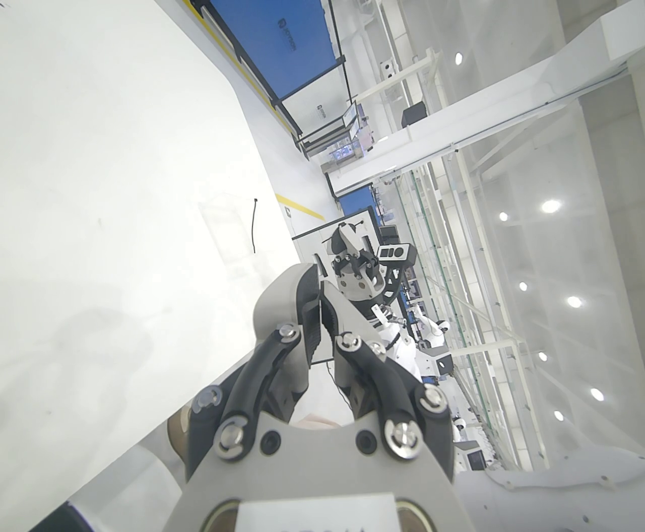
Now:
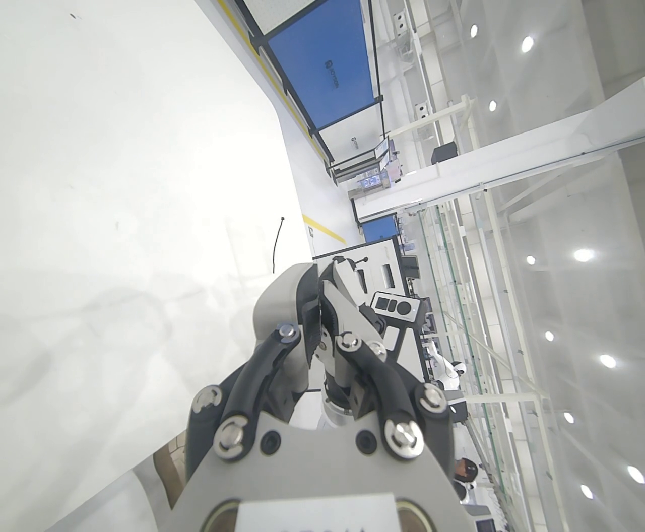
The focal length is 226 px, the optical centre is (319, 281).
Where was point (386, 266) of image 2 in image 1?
[365, 237]
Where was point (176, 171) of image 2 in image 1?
[139, 162]
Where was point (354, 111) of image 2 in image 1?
[317, 76]
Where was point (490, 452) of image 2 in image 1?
[477, 396]
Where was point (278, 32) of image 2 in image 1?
out of view
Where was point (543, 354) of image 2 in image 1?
[518, 303]
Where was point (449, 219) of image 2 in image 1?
[425, 184]
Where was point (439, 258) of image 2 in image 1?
[418, 225]
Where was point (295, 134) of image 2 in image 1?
[256, 107]
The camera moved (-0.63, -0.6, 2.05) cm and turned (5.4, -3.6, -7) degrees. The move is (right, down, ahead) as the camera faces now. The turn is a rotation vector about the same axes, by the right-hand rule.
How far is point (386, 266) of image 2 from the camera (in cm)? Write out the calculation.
Match in image 1: (365, 237)
Lens distortion: small
Without the rotation = (365, 237) rotated by (-5.4, 3.6, 7) degrees = (383, 265)
Shift in x = 383 - 386 = -3 px, too small to triangulate
Depth ≈ 102.7 cm
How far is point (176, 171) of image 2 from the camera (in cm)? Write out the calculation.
Match in image 1: (139, 162)
Lens distortion: small
Without the rotation = (139, 162) rotated by (-5.4, 3.6, 7) degrees = (181, 174)
Shift in x = 181 - 176 = 5 px, too small to triangulate
Depth ≈ 24.6 cm
